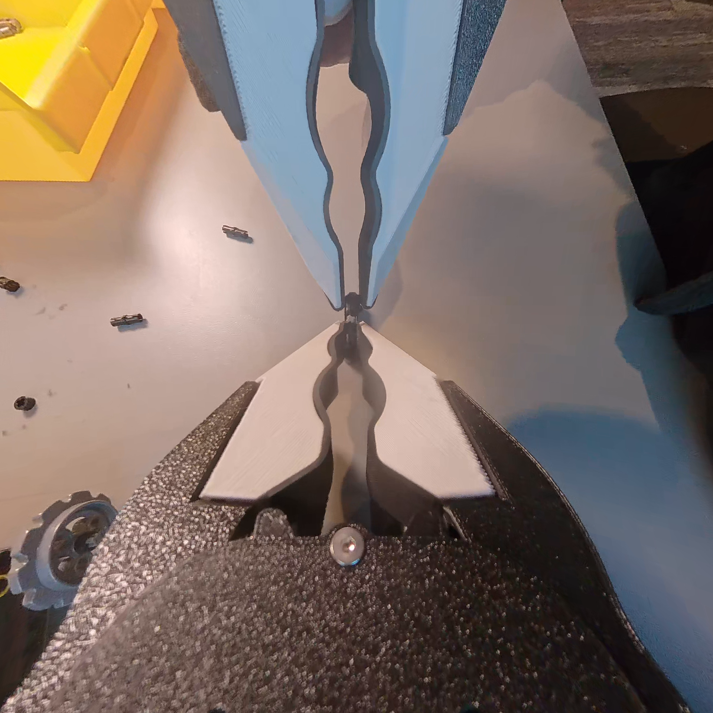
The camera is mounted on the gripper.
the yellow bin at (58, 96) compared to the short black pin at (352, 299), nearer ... short black pin
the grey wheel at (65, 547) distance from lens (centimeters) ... 11.6
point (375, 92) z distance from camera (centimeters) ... 9.3
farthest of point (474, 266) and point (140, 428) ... point (474, 266)
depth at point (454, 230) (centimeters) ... 19.0
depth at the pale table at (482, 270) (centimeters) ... 18.0
